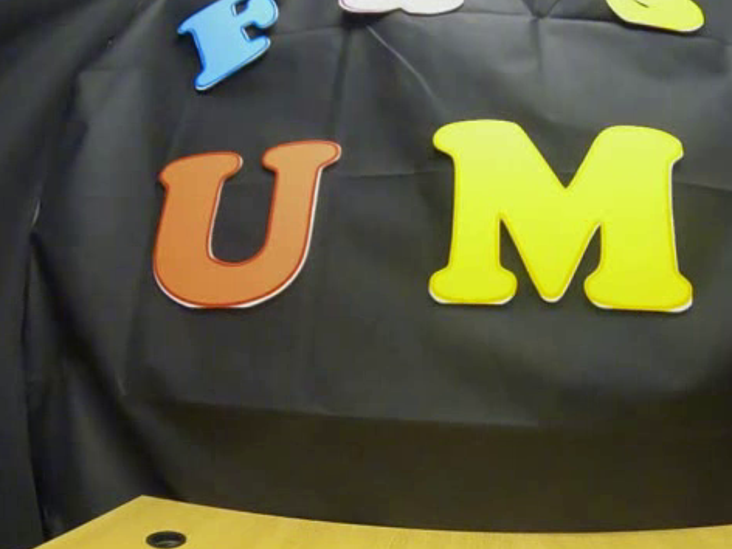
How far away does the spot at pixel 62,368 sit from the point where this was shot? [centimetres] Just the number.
70.1
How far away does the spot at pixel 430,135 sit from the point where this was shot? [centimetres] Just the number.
67.6
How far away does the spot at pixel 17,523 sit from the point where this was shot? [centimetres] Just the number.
56.8
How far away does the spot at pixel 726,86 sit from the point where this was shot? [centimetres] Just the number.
60.1
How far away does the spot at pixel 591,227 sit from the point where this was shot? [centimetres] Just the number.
60.5
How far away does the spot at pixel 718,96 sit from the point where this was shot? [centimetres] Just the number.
59.8
